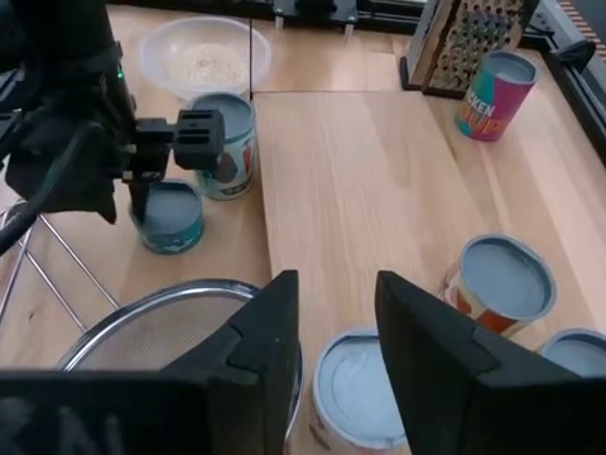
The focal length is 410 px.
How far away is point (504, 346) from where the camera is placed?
0.217ft

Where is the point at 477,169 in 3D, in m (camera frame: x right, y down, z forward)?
(0.203, -0.067, 0.478)

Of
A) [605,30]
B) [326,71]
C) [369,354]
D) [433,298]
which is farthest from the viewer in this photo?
[605,30]

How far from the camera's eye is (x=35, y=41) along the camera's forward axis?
21.2 cm

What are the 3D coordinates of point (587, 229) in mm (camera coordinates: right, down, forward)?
(305, 2, 440)

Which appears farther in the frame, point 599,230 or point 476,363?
point 599,230

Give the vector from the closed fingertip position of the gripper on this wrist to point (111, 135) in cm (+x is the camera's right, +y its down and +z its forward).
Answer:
(-12.7, -7.5, 14.2)

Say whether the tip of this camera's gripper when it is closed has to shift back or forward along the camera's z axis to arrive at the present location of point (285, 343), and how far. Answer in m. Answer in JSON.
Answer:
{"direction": "back", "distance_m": 0.032}

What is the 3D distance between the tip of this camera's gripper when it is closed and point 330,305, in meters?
0.21

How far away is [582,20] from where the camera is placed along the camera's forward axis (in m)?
2.96

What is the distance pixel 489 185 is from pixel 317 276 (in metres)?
0.26

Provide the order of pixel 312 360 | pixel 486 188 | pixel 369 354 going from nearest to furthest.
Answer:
1. pixel 369 354
2. pixel 312 360
3. pixel 486 188

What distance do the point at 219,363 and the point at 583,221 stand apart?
0.50 metres

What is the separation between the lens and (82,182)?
0.24 m

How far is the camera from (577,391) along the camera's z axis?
0.129 ft

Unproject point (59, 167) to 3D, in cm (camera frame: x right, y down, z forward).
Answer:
(-13.7, -3.4, 22.9)

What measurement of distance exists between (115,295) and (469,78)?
0.49 metres

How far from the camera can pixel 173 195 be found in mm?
378

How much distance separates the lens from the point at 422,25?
0.52 m

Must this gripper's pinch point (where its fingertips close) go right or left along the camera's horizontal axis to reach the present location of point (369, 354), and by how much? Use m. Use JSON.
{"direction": "right", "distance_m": 0.030}

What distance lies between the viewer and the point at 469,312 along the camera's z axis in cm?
28.2

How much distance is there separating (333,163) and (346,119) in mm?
70

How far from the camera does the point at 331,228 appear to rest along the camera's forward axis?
35.5 centimetres

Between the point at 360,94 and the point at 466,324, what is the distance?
430mm

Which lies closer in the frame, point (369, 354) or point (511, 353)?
point (511, 353)

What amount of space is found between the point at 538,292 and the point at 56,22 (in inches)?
13.22

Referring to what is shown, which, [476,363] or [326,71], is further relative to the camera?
[326,71]
